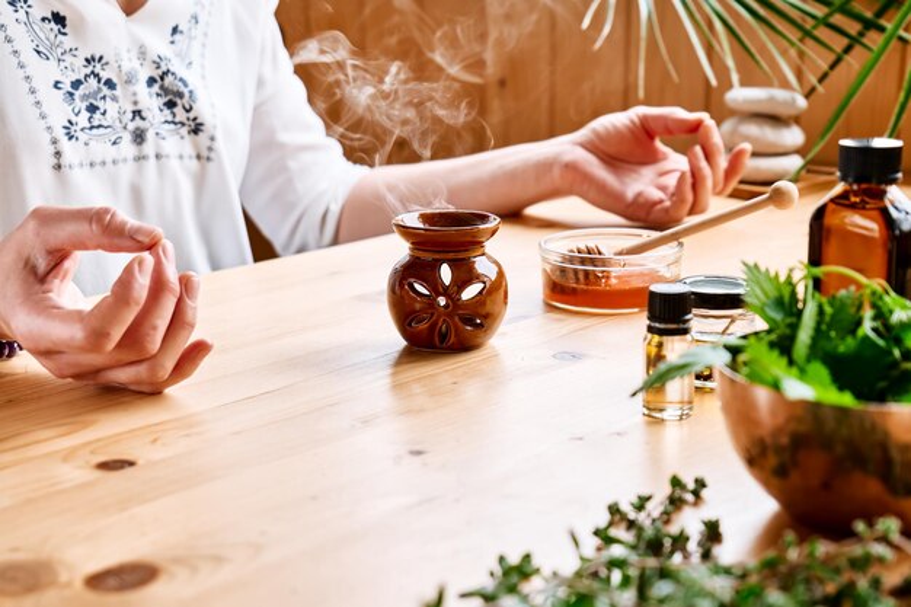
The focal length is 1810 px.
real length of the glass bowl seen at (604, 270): 8.8 cm
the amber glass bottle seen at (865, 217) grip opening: 5.3 cm
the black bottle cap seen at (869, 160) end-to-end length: 3.2 cm
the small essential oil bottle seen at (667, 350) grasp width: 2.2 cm
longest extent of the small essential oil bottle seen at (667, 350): 7.2 cm
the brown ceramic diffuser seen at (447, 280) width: 6.9 cm
